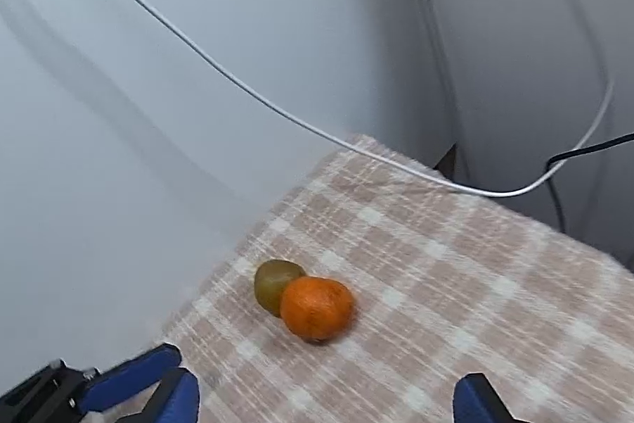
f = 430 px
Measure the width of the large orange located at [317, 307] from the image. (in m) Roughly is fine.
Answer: The large orange located at [317, 307]: about 0.04m.
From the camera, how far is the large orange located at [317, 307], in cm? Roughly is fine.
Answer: Somewhere near 22cm.
